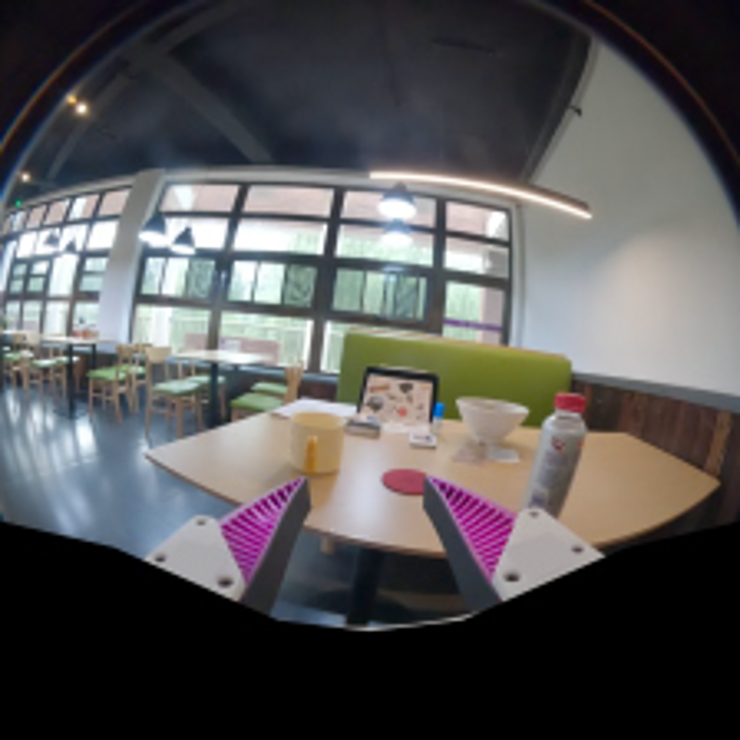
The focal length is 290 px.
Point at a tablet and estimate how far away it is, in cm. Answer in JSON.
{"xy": [404, 398], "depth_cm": 89.8}
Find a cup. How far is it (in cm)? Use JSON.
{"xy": [318, 441], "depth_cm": 40.6}
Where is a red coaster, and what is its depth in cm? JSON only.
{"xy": [401, 480], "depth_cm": 42.7}
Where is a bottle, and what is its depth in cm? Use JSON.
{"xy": [559, 437], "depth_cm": 24.6}
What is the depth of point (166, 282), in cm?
288.1
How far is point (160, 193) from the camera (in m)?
2.432
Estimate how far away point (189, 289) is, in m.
2.977
